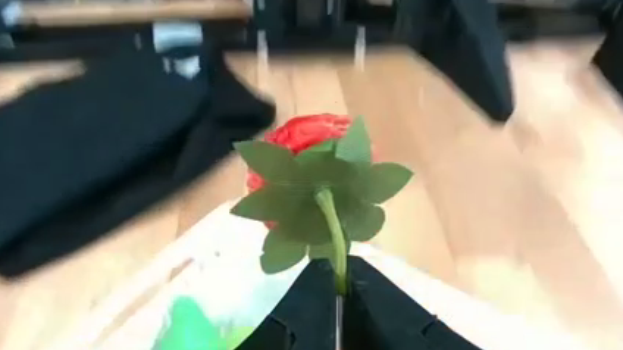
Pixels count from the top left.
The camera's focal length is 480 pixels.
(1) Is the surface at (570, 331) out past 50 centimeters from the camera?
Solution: no
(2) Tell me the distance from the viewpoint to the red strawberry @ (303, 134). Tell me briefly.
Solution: From where the picture was taken, the red strawberry @ (303, 134) is about 10.7 centimeters away.
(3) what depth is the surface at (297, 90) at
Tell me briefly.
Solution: The camera is separated from the surface at (297, 90) by 47.8 centimeters.
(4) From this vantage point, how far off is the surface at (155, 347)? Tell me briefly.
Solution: The distance between the lens and the surface at (155, 347) is 20.6 centimeters.
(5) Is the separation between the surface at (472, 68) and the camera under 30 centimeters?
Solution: yes
